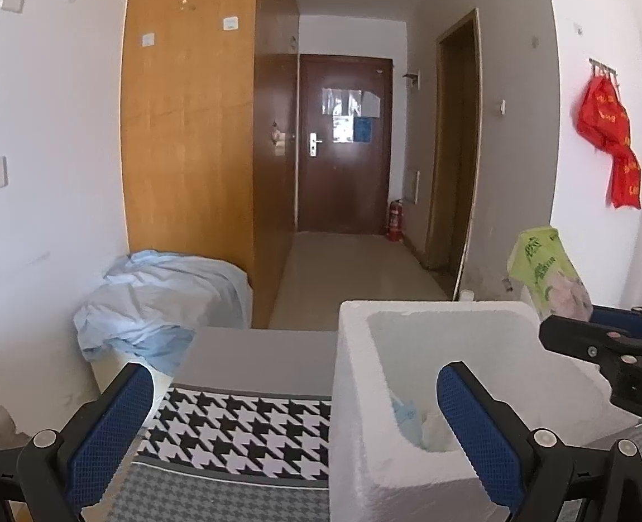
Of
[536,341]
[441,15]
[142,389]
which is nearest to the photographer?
[142,389]

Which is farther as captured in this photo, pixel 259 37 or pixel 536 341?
pixel 259 37

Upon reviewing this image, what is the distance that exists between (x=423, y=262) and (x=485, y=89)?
1.627 m

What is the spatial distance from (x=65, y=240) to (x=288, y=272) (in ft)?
6.297

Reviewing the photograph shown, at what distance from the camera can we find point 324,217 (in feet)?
12.549

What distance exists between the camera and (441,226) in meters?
2.750

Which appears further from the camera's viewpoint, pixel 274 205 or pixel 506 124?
pixel 274 205

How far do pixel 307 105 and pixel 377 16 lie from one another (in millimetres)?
1340

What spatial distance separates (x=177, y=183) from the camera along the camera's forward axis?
1.275 metres

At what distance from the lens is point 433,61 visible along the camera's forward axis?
8.196 feet

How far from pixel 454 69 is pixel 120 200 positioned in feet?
8.303

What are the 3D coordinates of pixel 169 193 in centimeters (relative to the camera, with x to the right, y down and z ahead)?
(-61.2, -27.9, 128.9)

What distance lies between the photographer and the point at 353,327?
23.4 cm

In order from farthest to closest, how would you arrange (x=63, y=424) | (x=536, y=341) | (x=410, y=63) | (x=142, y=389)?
1. (x=410, y=63)
2. (x=63, y=424)
3. (x=536, y=341)
4. (x=142, y=389)

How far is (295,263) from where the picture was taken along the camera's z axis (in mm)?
2895

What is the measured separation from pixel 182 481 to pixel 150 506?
4.2 cm

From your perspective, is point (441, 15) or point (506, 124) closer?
point (506, 124)

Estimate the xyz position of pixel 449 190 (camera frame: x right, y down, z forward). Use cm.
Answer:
(106.2, -57.4, 264.7)

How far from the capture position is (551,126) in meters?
1.150

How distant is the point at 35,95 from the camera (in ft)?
2.165

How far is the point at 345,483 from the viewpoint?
0.172 metres

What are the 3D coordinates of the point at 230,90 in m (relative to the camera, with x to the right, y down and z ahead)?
(-0.331, -0.650, 1.157)

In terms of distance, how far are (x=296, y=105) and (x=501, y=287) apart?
2.725m
